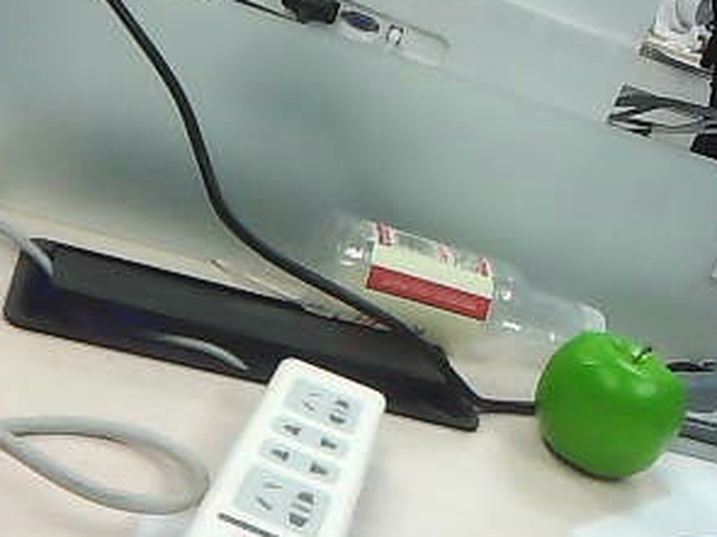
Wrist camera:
Compare the depth of the power strip at column 263, row 533 and the apples at column 611, row 404; which is closer to the camera?
The power strip.
Compare the depth of the spot at column 307, row 336 and the spot at column 497, row 365; which is closer to the camera?
The spot at column 307, row 336.
Compare the depth of the spot at column 227, row 166 and the spot at column 30, row 494; which is closer to the camera?
The spot at column 30, row 494.
Compare the depth of the spot at column 650, row 353 and the spot at column 300, row 465; which is closer to the camera?
The spot at column 300, row 465.
What is the depth value of the spot at column 708, row 368?
79.2 cm.
How distant is the power strip at column 263, row 533 from the apples at column 611, row 404?
25.4 cm.
how far between the spot at column 650, row 353 and the spot at column 30, row 494
35.2 cm.
